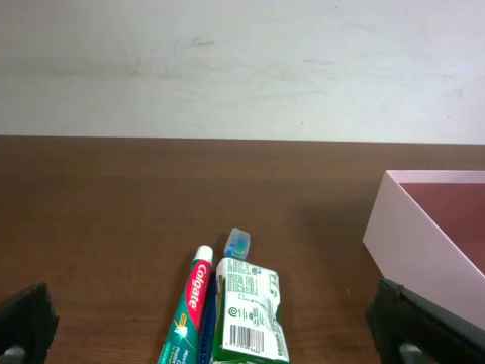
Vertical direction in the photo, the tube at (x=175, y=347) to the box at (x=447, y=246): up.
To reach the box at (x=447, y=246), the tube at (x=175, y=347) would have to move horizontally in the image, toward the right.
